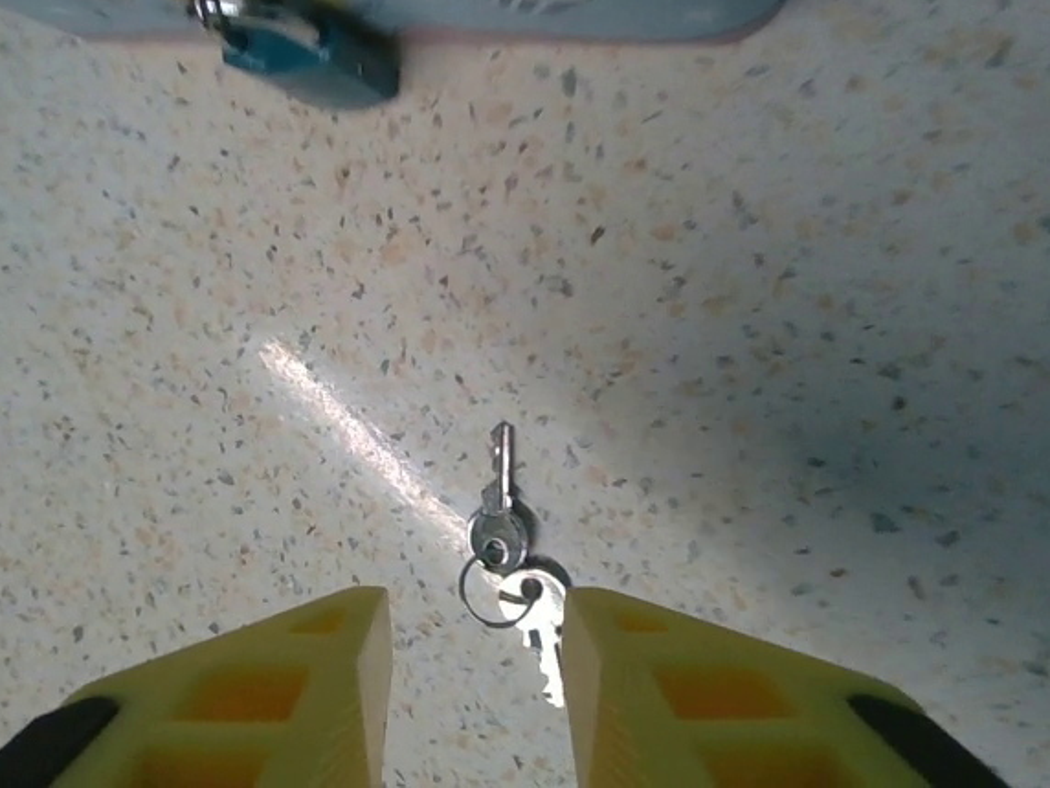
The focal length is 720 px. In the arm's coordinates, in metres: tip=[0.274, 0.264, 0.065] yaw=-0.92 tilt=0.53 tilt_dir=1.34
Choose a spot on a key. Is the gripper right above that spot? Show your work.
Key: pixel (496, 531)
Spot straight below the gripper: (570, 512)
Error right in the picture ≈ -0.015 m
Error up in the picture ≈ -0.005 m
Picture right, in the arm's axes = (cos(yaw), sin(yaw)) = (cos(-0.92), sin(-0.92)) = (0.606, -0.796)
Picture up, in the arm's axes = (-sin(yaw), cos(yaw)) = (0.796, 0.606)
Move = error right · picture right + error up · picture up = -0.015 · (0.606, -0.796) + (-0.005) · (0.796, 0.606) = (-0.013, 0.009) m
New position = tip + move = (0.274, 0.264) + (-0.013, 0.009) = (0.261, 0.273) m
Distance to move = √((-0.013)² + 0.009²) = 0.016 m
Lined up (within 0.02 m)? 0.016 < 0.02, so yes
